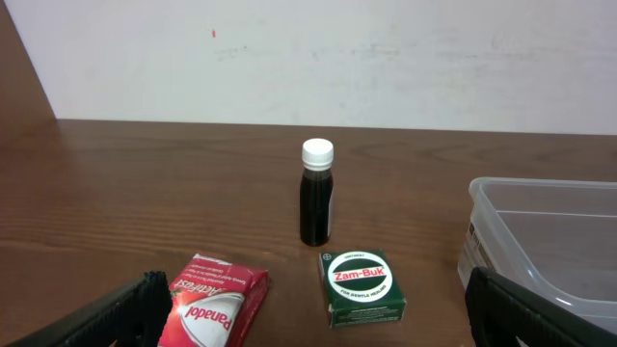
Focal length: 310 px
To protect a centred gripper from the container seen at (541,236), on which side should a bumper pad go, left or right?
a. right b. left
a
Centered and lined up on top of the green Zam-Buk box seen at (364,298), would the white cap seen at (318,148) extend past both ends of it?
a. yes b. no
b
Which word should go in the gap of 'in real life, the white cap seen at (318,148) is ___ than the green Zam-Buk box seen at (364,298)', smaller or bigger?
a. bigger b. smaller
b
